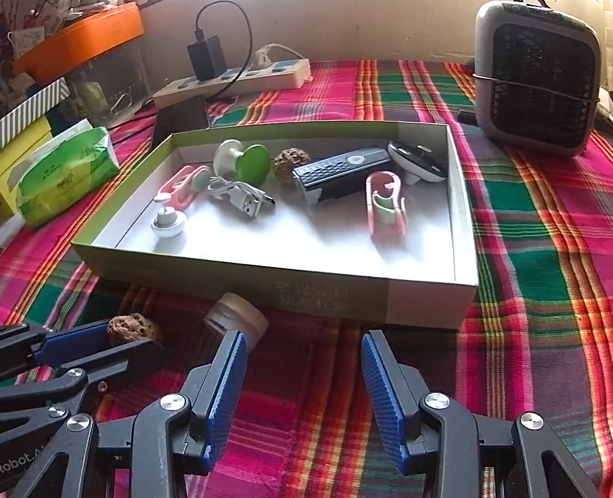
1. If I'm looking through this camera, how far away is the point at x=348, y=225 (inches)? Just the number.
8.0
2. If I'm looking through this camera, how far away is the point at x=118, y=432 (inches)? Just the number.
2.6
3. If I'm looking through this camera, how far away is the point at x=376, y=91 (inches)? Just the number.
14.6
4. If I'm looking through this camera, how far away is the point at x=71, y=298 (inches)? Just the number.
7.9
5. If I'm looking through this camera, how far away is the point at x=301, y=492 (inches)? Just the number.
4.1
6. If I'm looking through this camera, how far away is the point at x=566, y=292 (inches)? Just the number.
5.6
